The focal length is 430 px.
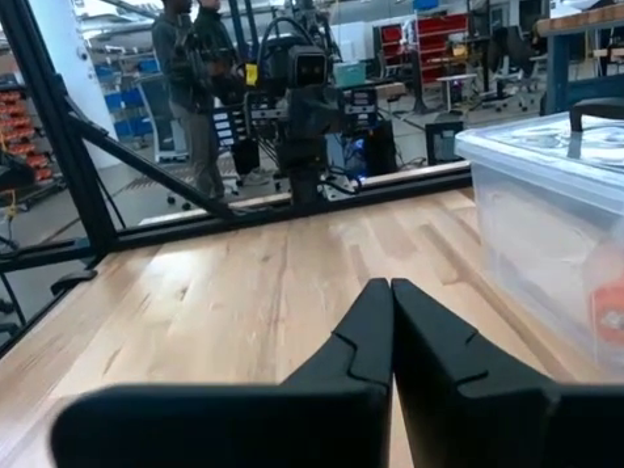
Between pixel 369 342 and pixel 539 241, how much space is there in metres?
0.343

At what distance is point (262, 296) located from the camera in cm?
51.6

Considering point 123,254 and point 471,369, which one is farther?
point 123,254

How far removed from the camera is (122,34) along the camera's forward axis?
4670 millimetres

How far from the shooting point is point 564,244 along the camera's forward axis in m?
0.323

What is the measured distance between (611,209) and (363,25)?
4814 millimetres

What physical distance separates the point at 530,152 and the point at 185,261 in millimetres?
515

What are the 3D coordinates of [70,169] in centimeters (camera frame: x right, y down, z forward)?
(-39.2, -10.5, 72.8)

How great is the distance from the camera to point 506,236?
40.9 centimetres

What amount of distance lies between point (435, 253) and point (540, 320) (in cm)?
17.5

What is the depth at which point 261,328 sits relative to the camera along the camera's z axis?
453 millimetres

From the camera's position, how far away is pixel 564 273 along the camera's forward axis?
13.14 inches

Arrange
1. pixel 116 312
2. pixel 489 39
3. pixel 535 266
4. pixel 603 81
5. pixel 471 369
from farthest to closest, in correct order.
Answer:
pixel 489 39
pixel 603 81
pixel 116 312
pixel 535 266
pixel 471 369

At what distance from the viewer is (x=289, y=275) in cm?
55.0

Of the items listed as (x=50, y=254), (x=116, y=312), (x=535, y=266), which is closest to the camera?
(x=535, y=266)

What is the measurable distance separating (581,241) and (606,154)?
0.066m

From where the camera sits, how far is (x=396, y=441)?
28.5cm

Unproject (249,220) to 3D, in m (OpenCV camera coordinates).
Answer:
(-0.108, -0.023, 0.767)

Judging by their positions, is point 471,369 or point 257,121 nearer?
point 471,369

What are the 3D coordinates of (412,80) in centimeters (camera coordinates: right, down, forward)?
(112.9, -172.2, 468.9)

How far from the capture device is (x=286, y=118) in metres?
0.568

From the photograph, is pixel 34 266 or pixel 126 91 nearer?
pixel 34 266

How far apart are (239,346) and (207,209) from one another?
0.382 meters
